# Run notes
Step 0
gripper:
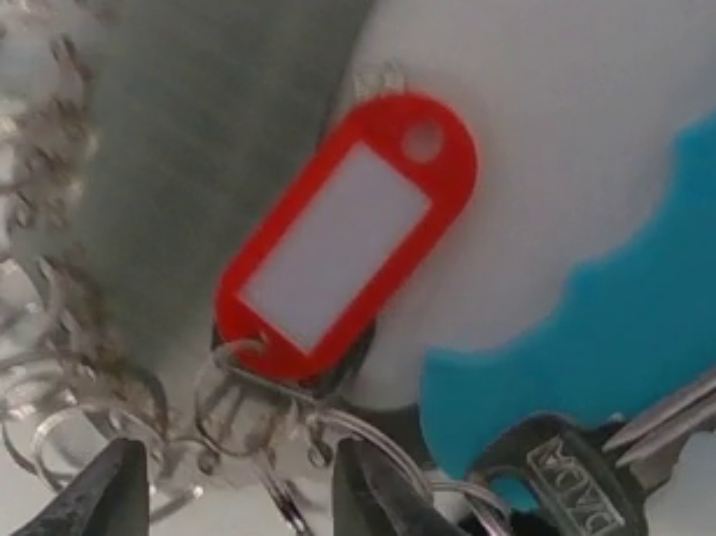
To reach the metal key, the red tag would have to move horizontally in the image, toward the right.
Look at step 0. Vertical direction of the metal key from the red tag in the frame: down
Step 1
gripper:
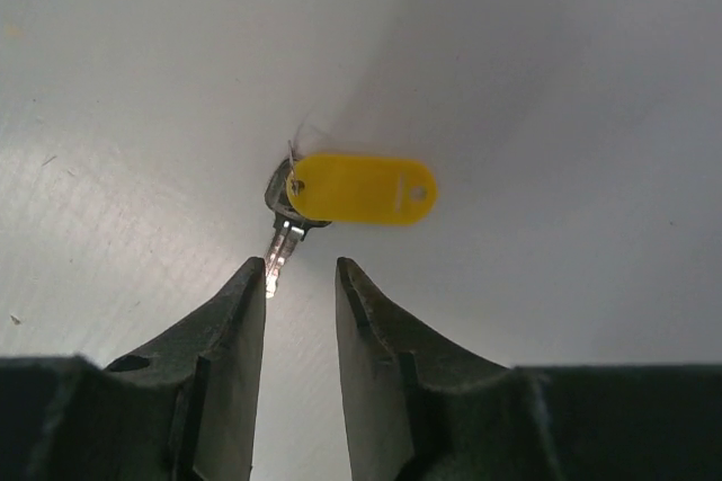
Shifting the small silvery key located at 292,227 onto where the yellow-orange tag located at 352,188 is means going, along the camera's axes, 1.9 centimetres to the right, 1.3 centimetres up and 1.0 centimetres back.
